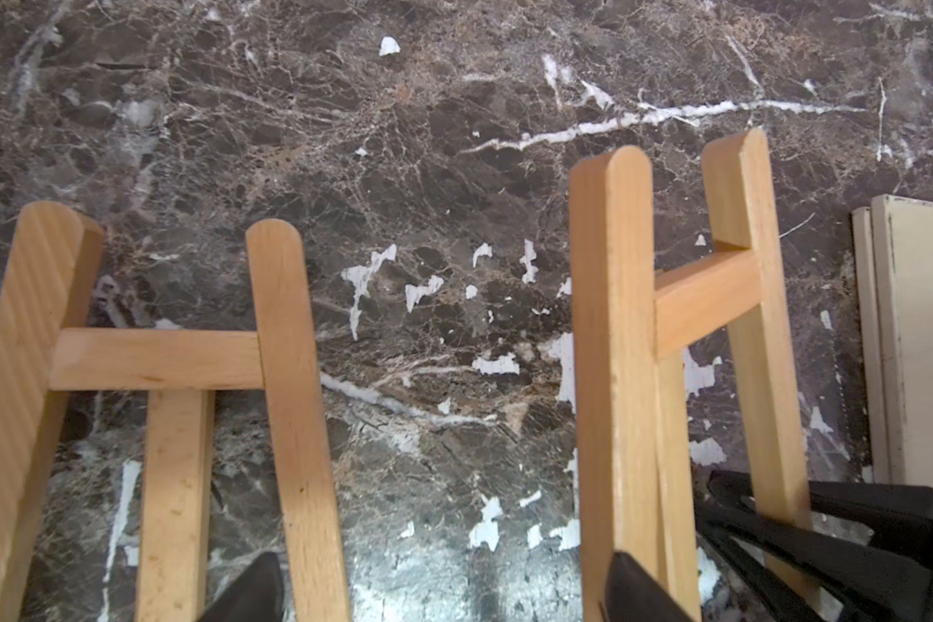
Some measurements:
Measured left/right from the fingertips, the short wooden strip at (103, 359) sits 0.110 metres to the left.
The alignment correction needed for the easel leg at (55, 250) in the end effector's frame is 0.123 metres to the left and 0.047 metres up.
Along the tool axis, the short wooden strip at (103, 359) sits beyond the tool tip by 0.058 metres.
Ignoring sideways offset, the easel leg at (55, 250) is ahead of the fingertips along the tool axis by 0.071 metres.
